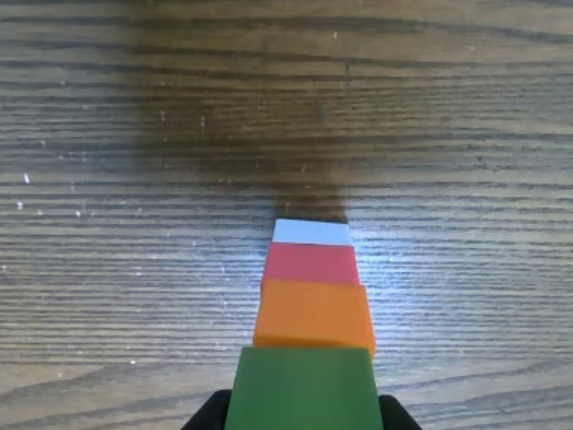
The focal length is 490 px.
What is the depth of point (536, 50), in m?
0.148
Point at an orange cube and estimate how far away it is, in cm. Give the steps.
Pixel: (315, 314)
Edges: (258, 312), (371, 320)
Apparent size = sqrt((371 - 258)^2 + (320 - 312)^2) = 113 px
Physical size ≈ 2.7 cm
Depth = focal length * physical size / apparent size = 490 * 2.7 / 113 = 11.7 cm
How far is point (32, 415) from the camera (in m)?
0.217
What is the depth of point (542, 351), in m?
0.196
